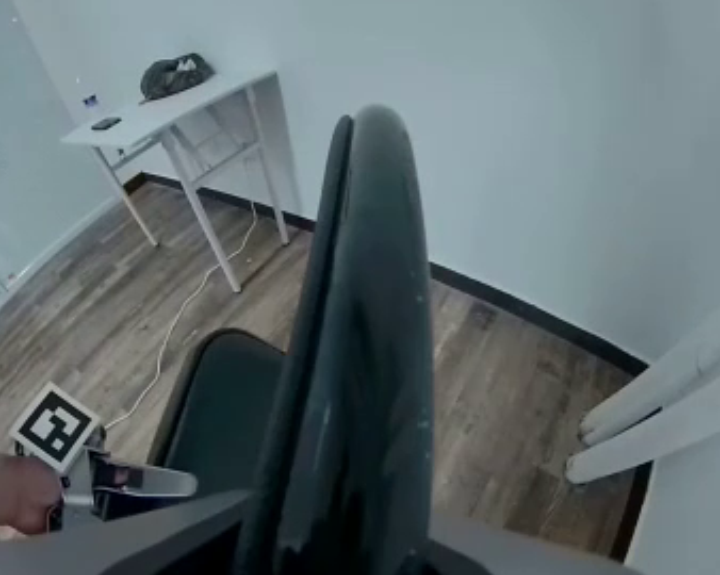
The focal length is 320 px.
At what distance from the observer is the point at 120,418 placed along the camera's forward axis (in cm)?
97.7

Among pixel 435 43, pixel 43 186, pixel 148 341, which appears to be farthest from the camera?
pixel 43 186

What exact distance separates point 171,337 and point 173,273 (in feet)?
1.392

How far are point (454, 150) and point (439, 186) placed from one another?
0.457ft

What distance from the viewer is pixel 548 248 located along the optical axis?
987 millimetres

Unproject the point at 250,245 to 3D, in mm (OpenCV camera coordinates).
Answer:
(-550, -220, 1576)

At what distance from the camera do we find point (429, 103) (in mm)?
898

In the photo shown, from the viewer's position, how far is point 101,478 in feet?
0.683

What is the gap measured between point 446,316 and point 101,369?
150.5 centimetres

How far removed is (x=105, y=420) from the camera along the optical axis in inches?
38.12

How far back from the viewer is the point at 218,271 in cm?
147.6

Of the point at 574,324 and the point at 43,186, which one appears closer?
the point at 574,324

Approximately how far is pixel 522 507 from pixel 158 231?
2.237 meters

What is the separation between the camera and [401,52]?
0.829 m

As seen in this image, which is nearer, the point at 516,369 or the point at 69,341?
the point at 516,369

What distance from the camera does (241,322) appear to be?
1257 mm

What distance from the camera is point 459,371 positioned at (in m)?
1.078

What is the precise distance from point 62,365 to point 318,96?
1.667 meters

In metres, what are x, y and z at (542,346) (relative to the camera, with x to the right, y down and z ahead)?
(0.679, 0.200, 1.126)

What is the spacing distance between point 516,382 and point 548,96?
85.6 centimetres

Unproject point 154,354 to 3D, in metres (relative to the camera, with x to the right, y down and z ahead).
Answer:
(-0.866, 0.269, 1.170)

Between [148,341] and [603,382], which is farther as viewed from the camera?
[148,341]

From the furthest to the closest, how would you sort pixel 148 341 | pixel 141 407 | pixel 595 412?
1. pixel 148 341
2. pixel 141 407
3. pixel 595 412
